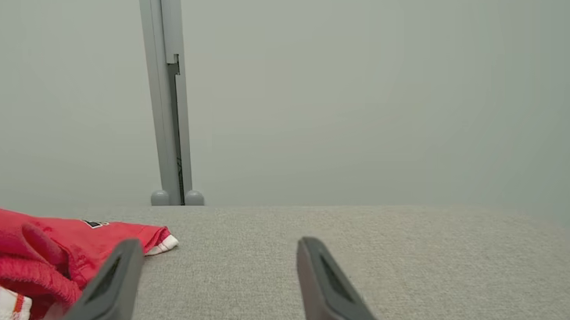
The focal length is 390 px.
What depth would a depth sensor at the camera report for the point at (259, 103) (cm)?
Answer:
71.8 cm
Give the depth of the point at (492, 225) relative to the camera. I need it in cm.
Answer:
45.4 cm
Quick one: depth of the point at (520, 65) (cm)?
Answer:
75.0 cm
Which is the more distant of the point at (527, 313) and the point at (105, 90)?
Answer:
the point at (105, 90)
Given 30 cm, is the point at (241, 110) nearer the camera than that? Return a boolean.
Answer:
false
